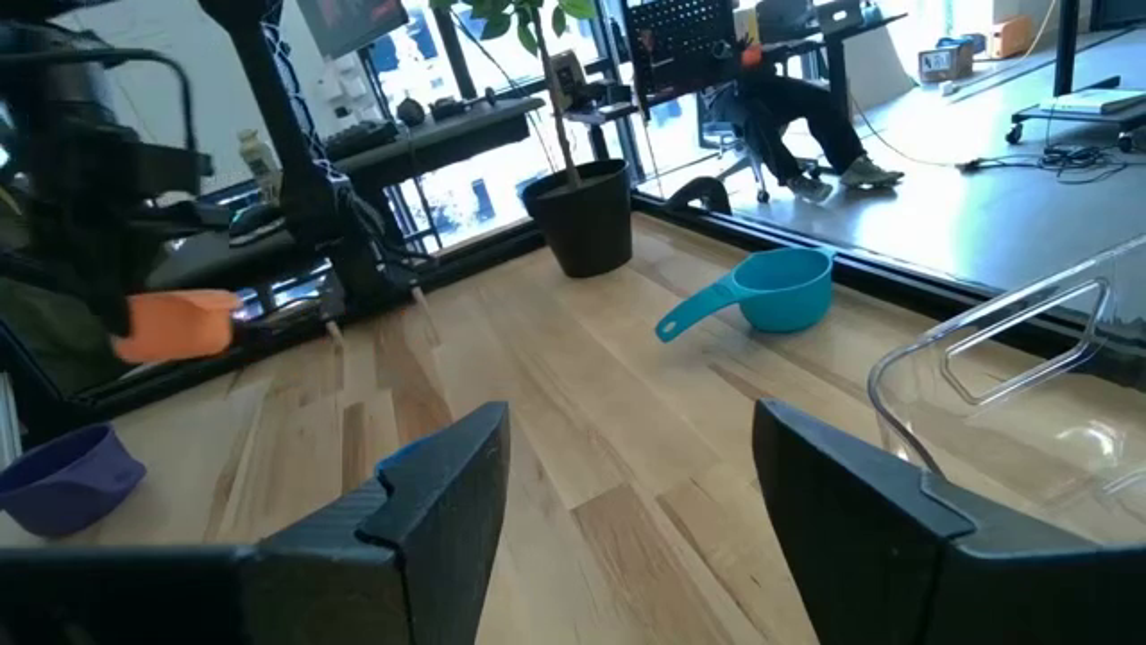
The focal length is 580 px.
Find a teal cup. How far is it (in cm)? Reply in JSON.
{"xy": [785, 269], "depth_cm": 44.6}
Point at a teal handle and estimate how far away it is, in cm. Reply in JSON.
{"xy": [722, 294], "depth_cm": 41.8}
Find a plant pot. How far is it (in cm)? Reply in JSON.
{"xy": [582, 215], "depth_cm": 59.3}
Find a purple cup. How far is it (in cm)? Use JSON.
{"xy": [74, 477], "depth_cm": 44.3}
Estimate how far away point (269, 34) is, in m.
0.609
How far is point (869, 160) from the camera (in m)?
2.882
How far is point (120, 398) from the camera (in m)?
0.659
